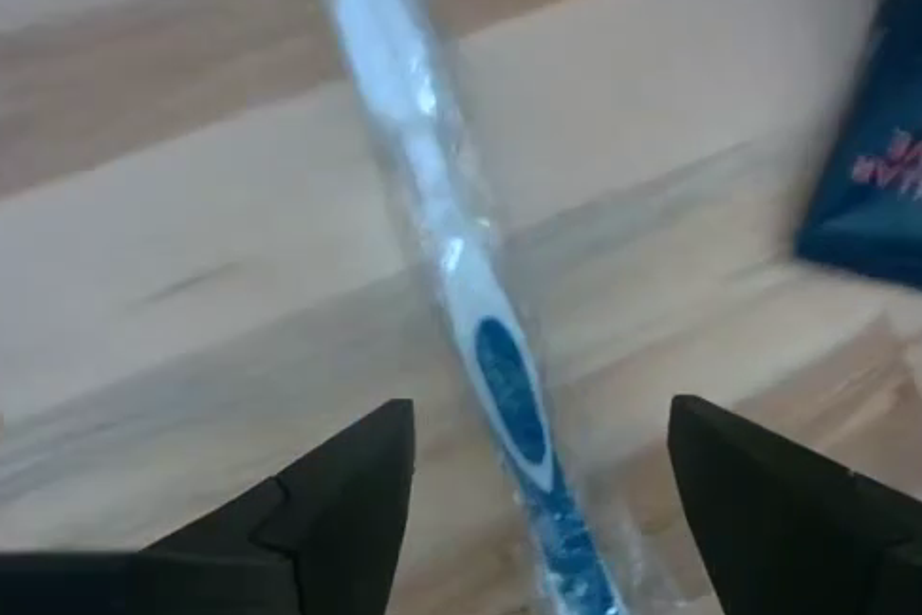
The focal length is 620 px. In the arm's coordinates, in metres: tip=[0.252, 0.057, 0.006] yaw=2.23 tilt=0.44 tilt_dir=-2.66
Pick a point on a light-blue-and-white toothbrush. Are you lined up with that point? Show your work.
Light-blue-and-white toothbrush: at (488, 329)
Spot straight below the gripper: (532, 402)
Gap right in the picture ~ -0.009 m
Gap up in the picture ~ 0.016 m
Picture right, in the arm's axes = (cos(yaw), sin(yaw)) = (cos(2.23), sin(2.23)) = (-0.612, 0.790)
Picture up, in the arm's axes = (-sin(yaw), cos(yaw)) = (-0.790, -0.612)
Move = gap right * picture right + gap up * picture up = -0.009 * (-0.612, 0.790) + 0.016 * (-0.790, -0.612) = (-0.007, -0.017) m
New position = tip + move = (0.252, 0.057) + (-0.007, -0.017) = (0.245, 0.040) m
Length of the move = sqrt((-0.007)**2 + (-0.017)**2) = 0.018 m
Lined up (within 0.02 m)? 0.018 < 0.02, so yes
